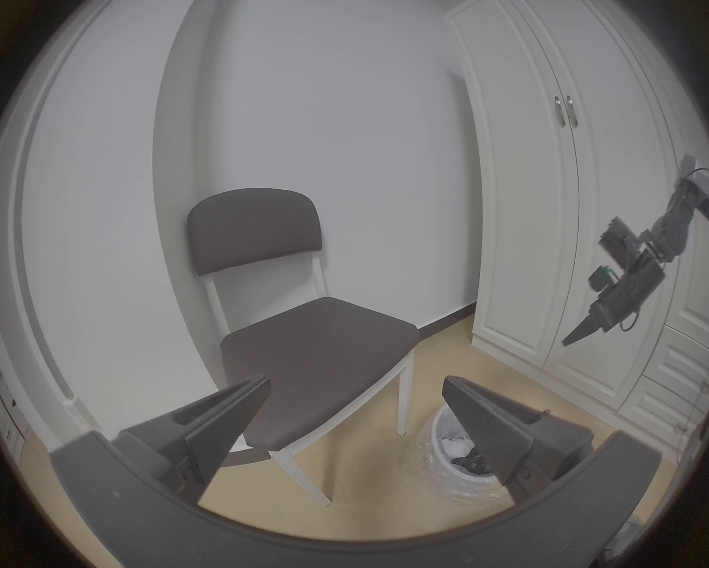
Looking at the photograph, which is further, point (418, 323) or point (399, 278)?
point (418, 323)

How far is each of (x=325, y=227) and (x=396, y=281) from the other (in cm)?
40.7

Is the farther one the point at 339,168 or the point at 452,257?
the point at 452,257

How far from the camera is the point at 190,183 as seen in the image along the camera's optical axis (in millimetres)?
392

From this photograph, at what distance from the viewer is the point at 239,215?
1.422 feet

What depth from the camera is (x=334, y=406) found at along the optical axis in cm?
24.6

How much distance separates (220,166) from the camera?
18.02 inches

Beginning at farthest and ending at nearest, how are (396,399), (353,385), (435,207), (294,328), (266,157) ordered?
(435,207) > (396,399) > (266,157) > (294,328) > (353,385)

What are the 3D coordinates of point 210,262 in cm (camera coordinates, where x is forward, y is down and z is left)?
(40.1, -5.6, 35.4)

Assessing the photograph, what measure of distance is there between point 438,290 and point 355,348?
800mm

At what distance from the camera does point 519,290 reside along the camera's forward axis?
628 mm

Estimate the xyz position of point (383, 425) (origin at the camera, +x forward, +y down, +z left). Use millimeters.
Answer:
(586, 503, -104)

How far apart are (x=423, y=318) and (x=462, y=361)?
1.010ft

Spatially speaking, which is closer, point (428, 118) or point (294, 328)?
point (294, 328)

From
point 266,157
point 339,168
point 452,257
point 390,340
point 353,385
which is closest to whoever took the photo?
point 353,385

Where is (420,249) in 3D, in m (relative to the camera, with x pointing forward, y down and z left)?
(0.872, -0.171, -0.317)

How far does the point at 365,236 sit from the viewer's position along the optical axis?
73.4 cm

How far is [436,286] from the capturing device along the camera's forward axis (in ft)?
3.247

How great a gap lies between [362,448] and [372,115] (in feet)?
3.993

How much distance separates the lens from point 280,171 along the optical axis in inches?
21.39

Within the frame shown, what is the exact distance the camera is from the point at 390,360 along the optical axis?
1.093 feet

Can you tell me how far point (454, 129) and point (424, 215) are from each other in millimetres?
558

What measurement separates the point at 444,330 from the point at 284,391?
1.095 meters
